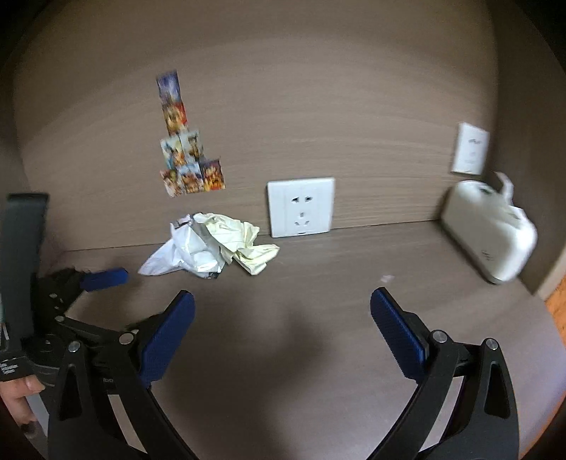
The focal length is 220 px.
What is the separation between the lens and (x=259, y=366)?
0.555 feet

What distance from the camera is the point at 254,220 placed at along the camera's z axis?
30.3cm

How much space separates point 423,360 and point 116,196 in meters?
0.375

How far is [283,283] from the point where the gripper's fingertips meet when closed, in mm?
120

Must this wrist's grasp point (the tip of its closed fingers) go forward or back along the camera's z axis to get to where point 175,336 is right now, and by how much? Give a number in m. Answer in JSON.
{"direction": "back", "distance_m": 0.046}

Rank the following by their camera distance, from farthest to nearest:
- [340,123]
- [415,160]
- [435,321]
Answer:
1. [415,160]
2. [340,123]
3. [435,321]

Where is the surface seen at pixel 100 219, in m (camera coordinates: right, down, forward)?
(-0.307, -0.022, 0.277)

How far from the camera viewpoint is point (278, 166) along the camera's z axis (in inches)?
10.13

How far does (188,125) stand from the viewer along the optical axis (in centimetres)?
21.6

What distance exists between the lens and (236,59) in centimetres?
17.5

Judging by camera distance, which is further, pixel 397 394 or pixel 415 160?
pixel 415 160

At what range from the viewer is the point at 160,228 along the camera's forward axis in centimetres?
29.9

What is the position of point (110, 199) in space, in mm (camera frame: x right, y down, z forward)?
(-263, -51, 259)

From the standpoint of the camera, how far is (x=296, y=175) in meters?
0.266

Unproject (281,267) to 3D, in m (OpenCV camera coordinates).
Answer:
(0.001, 0.043, 0.269)

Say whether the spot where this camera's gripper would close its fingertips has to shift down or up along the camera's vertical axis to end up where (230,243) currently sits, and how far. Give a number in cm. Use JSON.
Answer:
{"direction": "up", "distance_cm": 2.4}

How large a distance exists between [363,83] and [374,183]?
136 millimetres

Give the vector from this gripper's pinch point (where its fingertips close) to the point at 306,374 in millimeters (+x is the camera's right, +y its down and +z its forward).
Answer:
(22, 88, 32)

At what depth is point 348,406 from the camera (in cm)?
13.1

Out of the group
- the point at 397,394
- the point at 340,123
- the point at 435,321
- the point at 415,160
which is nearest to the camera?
the point at 397,394

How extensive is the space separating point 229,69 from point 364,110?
0.161 metres

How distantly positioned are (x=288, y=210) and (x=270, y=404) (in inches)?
8.92

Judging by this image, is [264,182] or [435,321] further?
[264,182]

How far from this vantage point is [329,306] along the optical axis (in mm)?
217

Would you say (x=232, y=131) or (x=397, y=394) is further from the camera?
(x=232, y=131)

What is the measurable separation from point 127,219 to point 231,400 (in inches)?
11.64

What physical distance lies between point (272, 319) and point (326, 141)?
0.686ft
